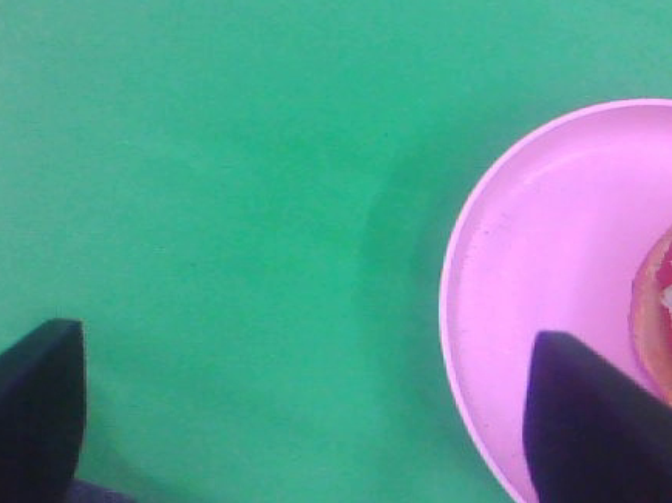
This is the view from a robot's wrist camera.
the plate at [530, 255] distance from viewpoint:
14.1 inches
lens-to-surface at [67, 165] distance:
14.4 inches
lens-to-surface at [479, 449] distance:
12.9 inches
lens-to-surface at [471, 198] distance:
13.5 inches
the surface at [286, 306] distance from lens:
13.9 inches
farther object (the surface at [550, 349] | the surface at [142, 30]):
The surface at [142, 30]
lens-to-surface at [283, 230] distance:
14.3 inches
Euclidean the surface at [142, 30]–the plate at [530, 255]:
8.8 inches
